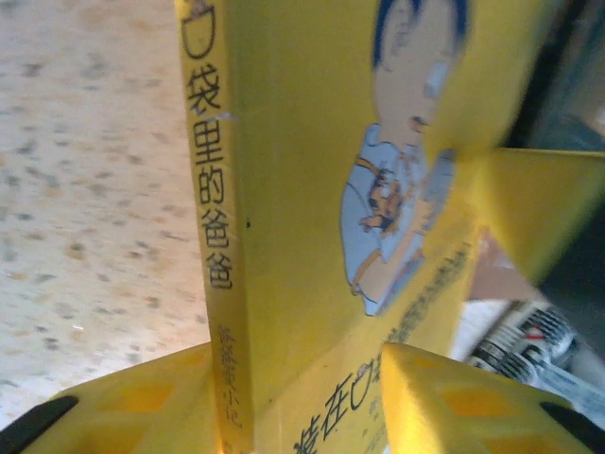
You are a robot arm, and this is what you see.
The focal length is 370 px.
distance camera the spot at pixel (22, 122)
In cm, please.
Somewhere near 6.7cm.

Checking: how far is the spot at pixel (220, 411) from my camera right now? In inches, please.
It's 3.0in away.

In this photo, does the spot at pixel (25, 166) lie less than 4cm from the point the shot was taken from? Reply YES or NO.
NO

